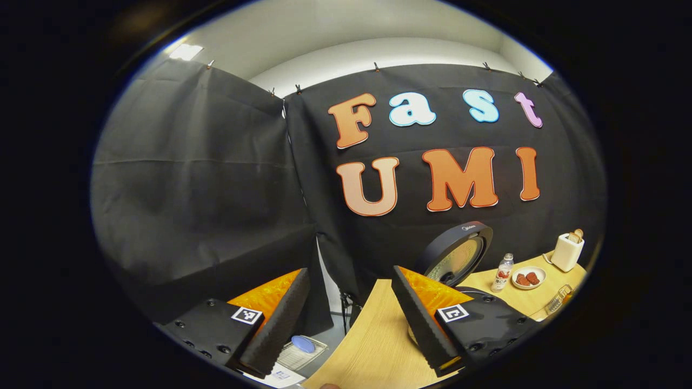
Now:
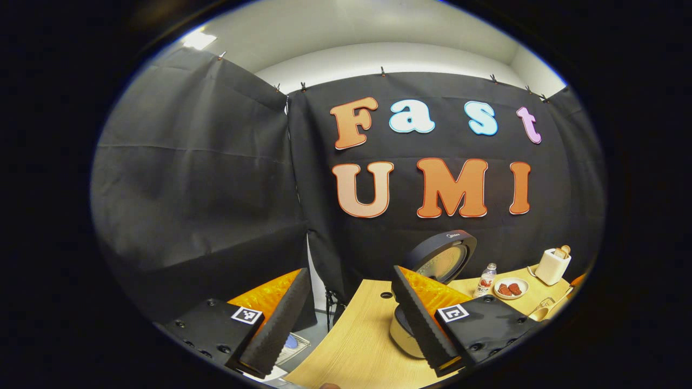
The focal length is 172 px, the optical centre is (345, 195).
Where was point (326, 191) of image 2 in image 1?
[332, 192]
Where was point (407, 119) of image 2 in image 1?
[407, 112]
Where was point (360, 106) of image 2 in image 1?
[358, 103]
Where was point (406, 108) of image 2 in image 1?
[405, 101]
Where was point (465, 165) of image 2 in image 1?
[471, 153]
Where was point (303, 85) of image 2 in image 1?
[297, 87]
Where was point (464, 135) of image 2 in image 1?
[466, 124]
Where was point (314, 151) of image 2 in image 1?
[316, 152]
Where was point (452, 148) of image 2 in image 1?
[456, 137]
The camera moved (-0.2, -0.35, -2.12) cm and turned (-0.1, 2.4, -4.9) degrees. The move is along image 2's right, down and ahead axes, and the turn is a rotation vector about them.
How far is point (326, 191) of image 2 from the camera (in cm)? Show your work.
In image 1: (332, 192)
Lens distortion: small
Without the rotation = (332, 192) rotated by (0.1, -2.4, 4.9) degrees = (325, 190)
Parallax in x = 325 - 326 = -1 px, too small to triangulate
Depth by eye ≈ 98.7 cm
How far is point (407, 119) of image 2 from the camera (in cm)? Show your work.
In image 1: (407, 112)
Lens distortion: too large to triangulate
Depth by eye ≈ 76.7 cm
